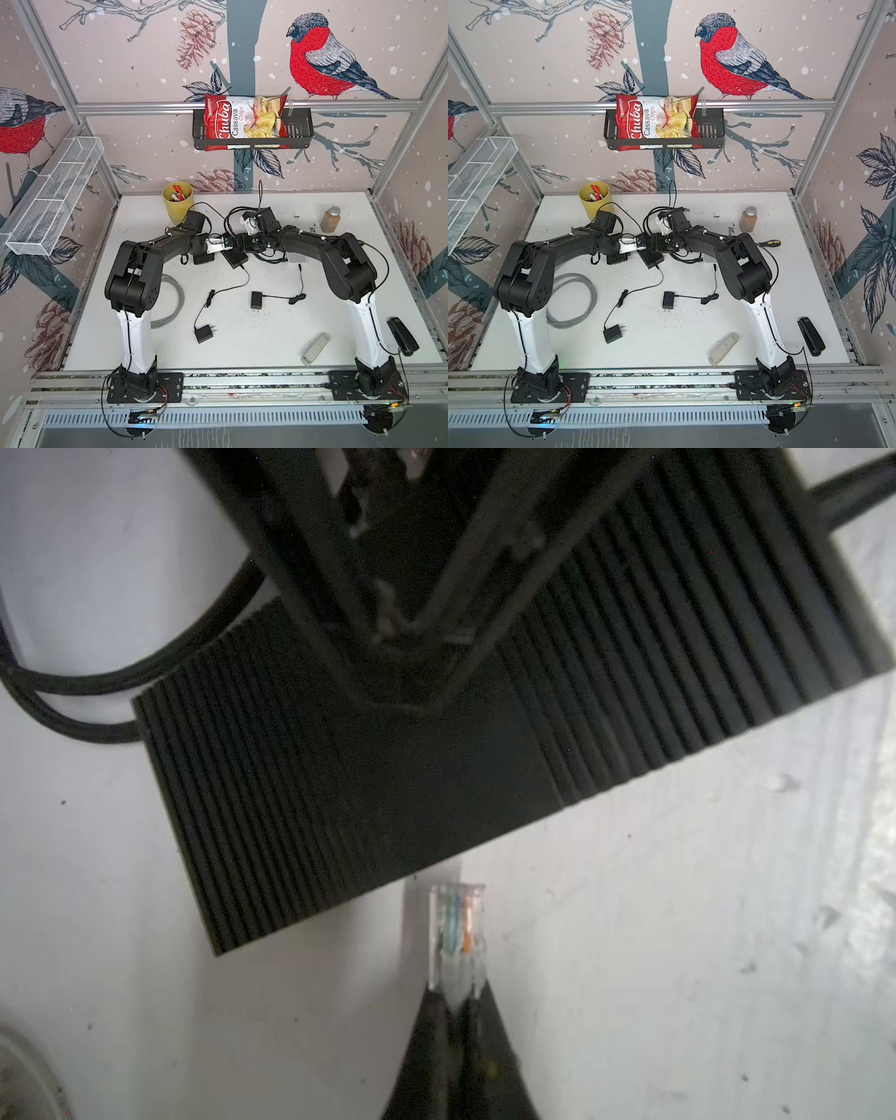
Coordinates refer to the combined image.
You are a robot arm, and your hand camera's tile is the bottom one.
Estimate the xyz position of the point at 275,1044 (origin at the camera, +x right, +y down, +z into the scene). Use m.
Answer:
(-0.055, 0.078, 0.123)

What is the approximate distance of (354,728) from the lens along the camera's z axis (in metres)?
0.082

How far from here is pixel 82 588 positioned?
0.464 ft

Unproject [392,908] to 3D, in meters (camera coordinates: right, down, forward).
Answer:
(-0.015, 0.032, 0.106)

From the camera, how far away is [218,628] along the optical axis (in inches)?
4.48

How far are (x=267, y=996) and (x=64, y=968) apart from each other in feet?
0.329

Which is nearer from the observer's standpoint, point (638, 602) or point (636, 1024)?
point (638, 602)

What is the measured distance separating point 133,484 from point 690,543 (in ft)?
0.579

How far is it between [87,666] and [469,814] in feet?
0.529

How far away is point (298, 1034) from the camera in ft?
0.394

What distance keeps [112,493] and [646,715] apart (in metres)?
0.190

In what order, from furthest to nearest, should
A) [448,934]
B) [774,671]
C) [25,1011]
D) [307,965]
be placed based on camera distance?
[25,1011]
[307,965]
[448,934]
[774,671]

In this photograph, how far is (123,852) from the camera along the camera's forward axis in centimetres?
14.1

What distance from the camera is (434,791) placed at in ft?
0.253

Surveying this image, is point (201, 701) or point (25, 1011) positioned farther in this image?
point (25, 1011)

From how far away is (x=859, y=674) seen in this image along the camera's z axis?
59mm

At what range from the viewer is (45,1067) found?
160mm

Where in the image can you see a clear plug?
(457, 931)

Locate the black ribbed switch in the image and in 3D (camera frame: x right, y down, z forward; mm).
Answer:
[268, 796], at (-41, 3, 87)
